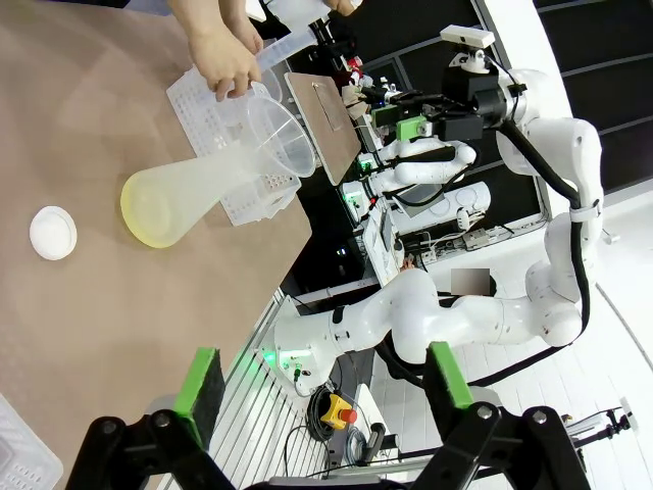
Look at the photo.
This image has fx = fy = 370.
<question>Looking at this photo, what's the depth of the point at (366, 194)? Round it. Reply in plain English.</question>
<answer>The depth is 6 feet.</answer>
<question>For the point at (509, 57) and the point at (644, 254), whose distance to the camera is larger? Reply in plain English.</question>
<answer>It would be the point at (509, 57).</answer>
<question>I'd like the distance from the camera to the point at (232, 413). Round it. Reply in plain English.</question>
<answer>2 feet, roughly.</answer>
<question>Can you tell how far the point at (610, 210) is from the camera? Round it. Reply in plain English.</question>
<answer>About 12 feet from the camera.</answer>
